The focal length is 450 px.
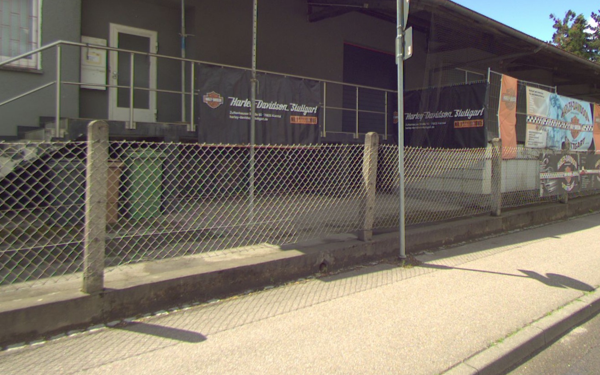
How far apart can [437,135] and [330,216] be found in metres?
3.84

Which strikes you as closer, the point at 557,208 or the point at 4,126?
the point at 4,126

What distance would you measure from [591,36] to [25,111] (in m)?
85.7

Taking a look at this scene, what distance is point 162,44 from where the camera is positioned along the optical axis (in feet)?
31.4

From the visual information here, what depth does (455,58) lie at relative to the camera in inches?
601

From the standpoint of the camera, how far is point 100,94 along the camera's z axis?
8.93 metres

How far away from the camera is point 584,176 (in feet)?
31.3

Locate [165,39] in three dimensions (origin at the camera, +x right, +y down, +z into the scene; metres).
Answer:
(-2.84, -3.02, 9.61)

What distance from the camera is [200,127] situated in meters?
7.86

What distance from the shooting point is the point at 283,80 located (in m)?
8.87

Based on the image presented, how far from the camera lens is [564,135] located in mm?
11351

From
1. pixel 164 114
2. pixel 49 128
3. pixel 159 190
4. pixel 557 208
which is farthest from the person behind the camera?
pixel 164 114

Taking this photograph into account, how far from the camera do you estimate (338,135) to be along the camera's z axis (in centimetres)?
995

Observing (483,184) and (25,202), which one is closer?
(25,202)

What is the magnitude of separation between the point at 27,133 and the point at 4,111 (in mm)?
508

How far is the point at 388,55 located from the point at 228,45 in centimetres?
577

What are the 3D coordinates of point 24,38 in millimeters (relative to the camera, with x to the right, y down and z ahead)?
(-4701, -2472, 7907)

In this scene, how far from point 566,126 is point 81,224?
1130cm

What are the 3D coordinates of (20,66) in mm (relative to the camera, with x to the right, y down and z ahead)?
(-4631, -1945, 7729)

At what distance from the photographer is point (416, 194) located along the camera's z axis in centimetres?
1061

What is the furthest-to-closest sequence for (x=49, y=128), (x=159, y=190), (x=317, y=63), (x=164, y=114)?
(x=317, y=63)
(x=164, y=114)
(x=159, y=190)
(x=49, y=128)

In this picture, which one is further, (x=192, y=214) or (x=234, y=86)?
(x=234, y=86)

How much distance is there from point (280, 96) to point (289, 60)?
2501mm
